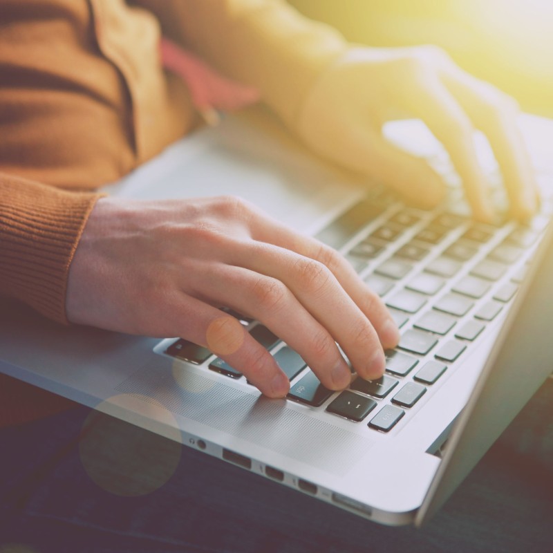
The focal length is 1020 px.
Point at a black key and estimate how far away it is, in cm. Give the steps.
Location: (350, 223)
Edge pixels: (321, 241), (379, 203)
Size in the image = √((379 - 321)² + (241 - 203)²) = 69 px
Real size ≈ 4.6 cm
Distance from the camera = focal length × real size / size in the image = 1020 × 4.6 / 69 = 68.0 cm
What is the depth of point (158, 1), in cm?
86.1
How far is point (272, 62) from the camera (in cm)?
81.9
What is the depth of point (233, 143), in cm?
78.1
